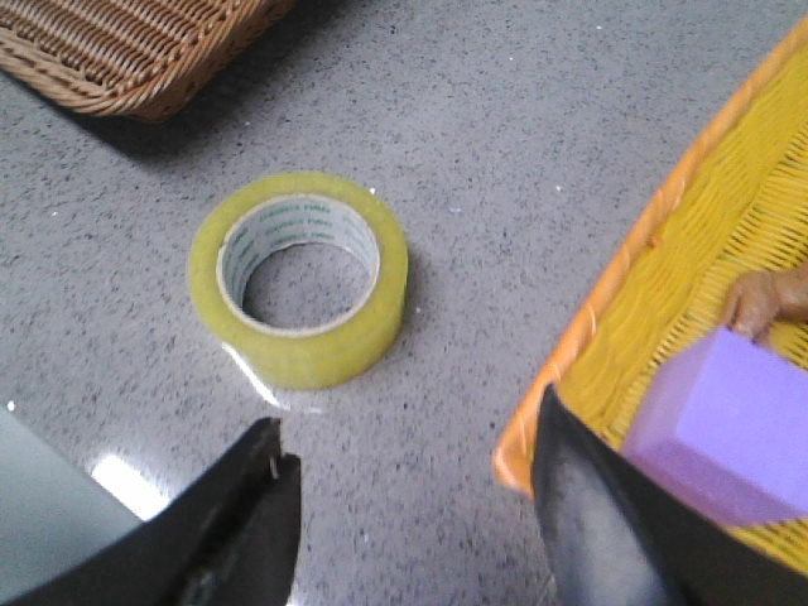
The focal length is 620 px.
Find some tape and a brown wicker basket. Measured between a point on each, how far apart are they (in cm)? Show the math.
Tape: at (282, 211), depth ≈ 33.9 cm
Brown wicker basket: at (105, 57), depth ≈ 40.6 cm
Gap across the image ≈ 16.6 cm
Depth gap = 40.6 - 33.9 = 6.7 cm
Distance = √(gap across the image² + depth gap²) = √(16.6² + 6.7²) = 17.9 cm
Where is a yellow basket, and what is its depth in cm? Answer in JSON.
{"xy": [727, 215], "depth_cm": 36.3}
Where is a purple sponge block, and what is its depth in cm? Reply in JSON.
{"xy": [720, 428], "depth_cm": 25.6}
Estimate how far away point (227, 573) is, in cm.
7.9
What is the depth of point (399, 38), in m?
0.445
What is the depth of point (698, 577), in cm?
6.4
